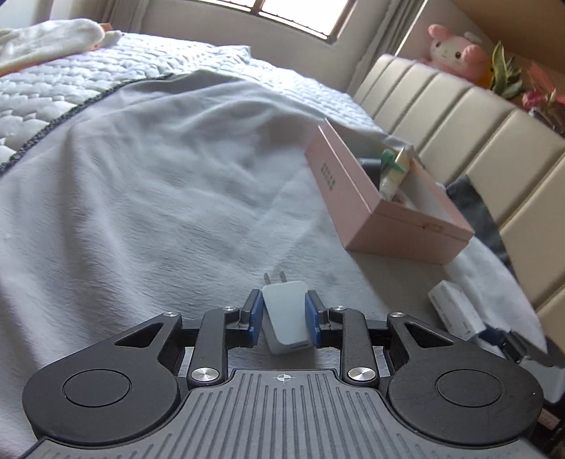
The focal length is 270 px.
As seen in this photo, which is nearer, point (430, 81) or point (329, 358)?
point (329, 358)

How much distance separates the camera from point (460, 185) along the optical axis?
20.44 inches

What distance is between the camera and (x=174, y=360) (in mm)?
75

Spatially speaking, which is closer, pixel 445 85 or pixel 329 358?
pixel 329 358

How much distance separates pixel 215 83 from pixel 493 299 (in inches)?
25.04

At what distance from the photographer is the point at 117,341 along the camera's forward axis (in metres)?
0.07

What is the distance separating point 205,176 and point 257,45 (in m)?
2.09

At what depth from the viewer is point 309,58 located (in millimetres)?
1856

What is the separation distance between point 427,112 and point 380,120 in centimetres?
27.3

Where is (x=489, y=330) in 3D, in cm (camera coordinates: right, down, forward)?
(22.6, 10.9, 20.8)

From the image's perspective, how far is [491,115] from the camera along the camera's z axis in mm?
465

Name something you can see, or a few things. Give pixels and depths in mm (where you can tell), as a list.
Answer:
- pink plush toy [451,48]: 873 mm
- cream cloth [44,41]
- quilted bedspread [115,70]: 446 mm
- white charger [286,317]: 136 mm
- grey blanket [168,183]: 233 mm
- padded beige headboard [471,130]: 526 mm

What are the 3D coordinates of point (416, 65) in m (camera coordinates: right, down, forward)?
(0.538, -0.660, 0.814)

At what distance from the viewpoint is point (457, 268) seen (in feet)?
1.14

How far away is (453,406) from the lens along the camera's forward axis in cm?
4.1

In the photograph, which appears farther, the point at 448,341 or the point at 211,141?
the point at 211,141

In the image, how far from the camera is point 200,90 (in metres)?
0.39

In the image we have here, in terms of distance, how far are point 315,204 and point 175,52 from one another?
84.6 centimetres
